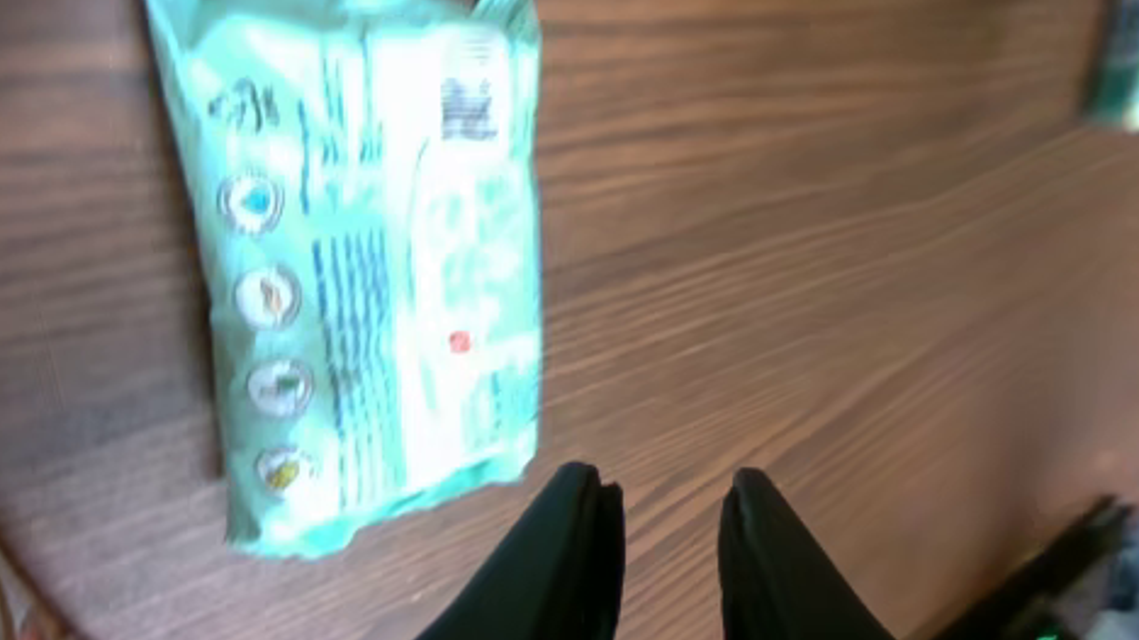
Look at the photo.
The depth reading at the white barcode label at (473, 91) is 18 cm.
